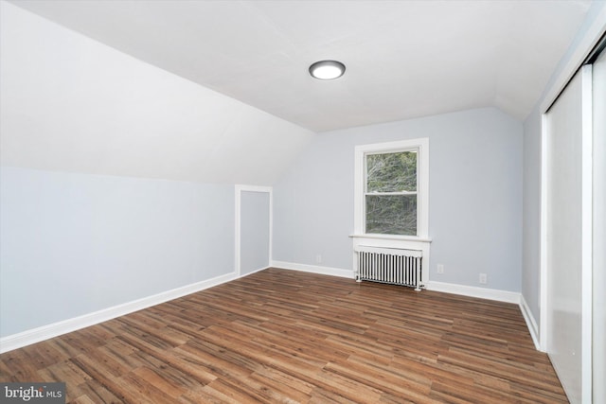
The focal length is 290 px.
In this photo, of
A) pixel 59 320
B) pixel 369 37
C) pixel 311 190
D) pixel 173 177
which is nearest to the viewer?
pixel 369 37

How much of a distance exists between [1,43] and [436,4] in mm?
2736

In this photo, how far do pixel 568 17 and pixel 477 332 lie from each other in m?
2.59

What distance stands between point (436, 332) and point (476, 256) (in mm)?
1537

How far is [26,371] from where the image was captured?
2.13 metres

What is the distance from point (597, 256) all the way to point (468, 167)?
2516 mm

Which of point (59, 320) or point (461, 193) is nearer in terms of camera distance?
point (59, 320)

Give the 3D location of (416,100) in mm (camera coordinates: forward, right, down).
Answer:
(3441, 1363, -1220)

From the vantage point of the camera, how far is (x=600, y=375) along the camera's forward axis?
150cm

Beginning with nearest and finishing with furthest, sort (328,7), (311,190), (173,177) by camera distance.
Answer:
(328,7), (173,177), (311,190)

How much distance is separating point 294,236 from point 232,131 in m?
2.33

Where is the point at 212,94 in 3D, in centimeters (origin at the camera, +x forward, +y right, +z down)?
(312, -99, -118)

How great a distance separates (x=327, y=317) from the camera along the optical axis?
10.4ft

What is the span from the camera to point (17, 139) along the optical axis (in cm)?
232

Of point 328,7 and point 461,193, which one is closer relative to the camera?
point 328,7

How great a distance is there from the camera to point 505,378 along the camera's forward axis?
2047mm

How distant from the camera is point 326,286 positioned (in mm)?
4312

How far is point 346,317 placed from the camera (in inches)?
124

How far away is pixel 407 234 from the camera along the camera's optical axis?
173 inches

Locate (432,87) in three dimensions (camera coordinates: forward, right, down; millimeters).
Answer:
(3047, 1378, -1222)

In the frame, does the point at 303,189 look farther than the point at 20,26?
Yes

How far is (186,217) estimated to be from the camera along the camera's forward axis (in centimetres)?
398

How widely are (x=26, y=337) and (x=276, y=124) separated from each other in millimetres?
3550
